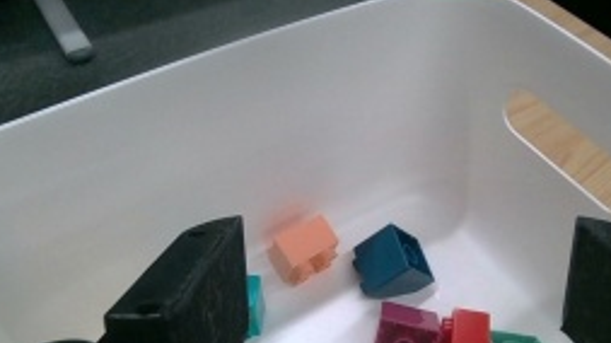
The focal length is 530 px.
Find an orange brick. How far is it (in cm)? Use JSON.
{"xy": [305, 250], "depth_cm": 28.7}
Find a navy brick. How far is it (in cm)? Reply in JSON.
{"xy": [392, 262], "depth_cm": 29.1}
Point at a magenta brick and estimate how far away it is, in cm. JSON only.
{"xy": [406, 341], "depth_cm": 26.9}
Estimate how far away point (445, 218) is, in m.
0.341
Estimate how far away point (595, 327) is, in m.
0.091
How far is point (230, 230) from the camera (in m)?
0.092
